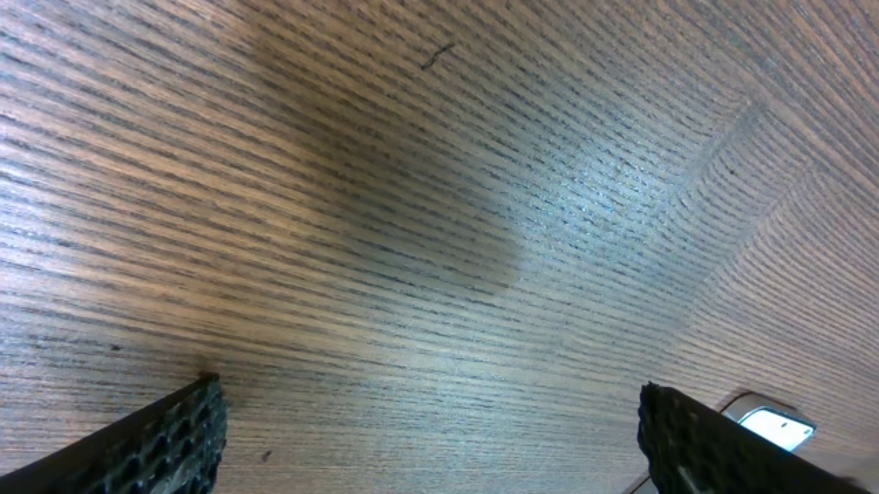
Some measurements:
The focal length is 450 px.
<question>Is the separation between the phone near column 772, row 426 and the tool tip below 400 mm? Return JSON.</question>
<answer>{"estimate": true}</answer>
